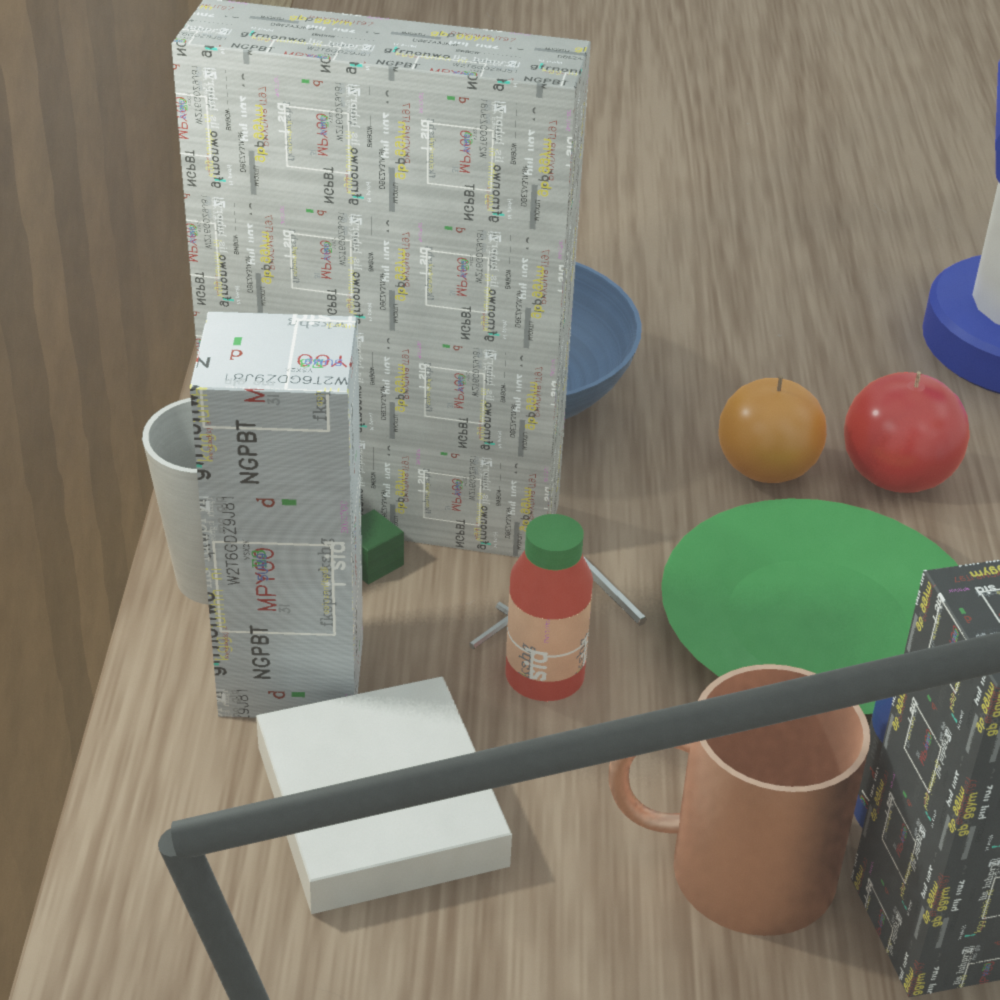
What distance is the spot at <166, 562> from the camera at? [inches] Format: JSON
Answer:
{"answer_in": 42.9}
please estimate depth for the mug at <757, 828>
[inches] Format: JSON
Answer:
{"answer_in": 33.4}
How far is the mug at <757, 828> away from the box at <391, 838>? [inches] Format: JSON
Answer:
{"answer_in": 7.0}
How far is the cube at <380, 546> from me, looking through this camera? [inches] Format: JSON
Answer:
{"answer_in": 42.1}
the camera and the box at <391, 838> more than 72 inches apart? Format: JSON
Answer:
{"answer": false}
